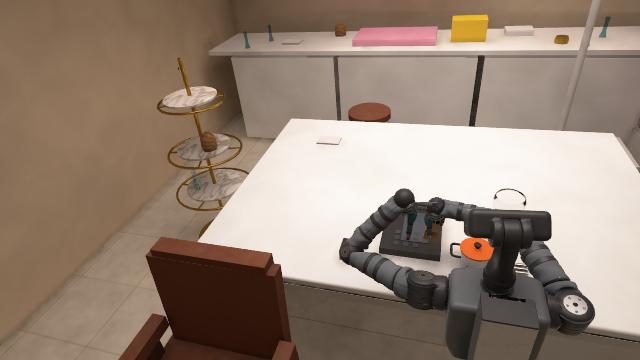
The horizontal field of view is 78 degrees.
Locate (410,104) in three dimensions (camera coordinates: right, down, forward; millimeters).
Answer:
(810, -676, 3530)

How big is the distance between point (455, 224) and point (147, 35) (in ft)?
9.373

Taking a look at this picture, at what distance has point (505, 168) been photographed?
2.039 m

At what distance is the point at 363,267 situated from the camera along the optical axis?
3.991ft

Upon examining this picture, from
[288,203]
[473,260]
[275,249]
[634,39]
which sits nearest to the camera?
[473,260]

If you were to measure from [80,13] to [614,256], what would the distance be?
324.6 cm

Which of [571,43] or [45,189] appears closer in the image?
[45,189]

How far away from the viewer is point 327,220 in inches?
71.43

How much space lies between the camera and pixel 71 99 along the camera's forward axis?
8.558ft

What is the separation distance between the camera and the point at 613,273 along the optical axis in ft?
4.691

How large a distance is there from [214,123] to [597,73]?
3.516 metres

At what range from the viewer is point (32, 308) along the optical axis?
247.2 cm

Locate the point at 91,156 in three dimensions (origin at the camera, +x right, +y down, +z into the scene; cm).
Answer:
(-162.3, -16.7, 279.9)

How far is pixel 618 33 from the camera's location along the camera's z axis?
126.29 inches

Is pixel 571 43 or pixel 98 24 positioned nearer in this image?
pixel 98 24

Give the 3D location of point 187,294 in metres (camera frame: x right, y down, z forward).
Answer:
(-0.489, 0.422, 1.454)

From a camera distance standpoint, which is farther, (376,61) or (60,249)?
(376,61)

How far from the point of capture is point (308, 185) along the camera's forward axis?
206.3cm

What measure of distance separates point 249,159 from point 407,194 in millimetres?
2854

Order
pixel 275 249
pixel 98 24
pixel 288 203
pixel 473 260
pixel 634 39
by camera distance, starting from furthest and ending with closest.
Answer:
pixel 634 39
pixel 98 24
pixel 288 203
pixel 275 249
pixel 473 260

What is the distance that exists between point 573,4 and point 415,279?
12.123 ft

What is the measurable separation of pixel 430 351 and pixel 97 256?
7.785ft

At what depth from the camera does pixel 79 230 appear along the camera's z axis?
9.042ft
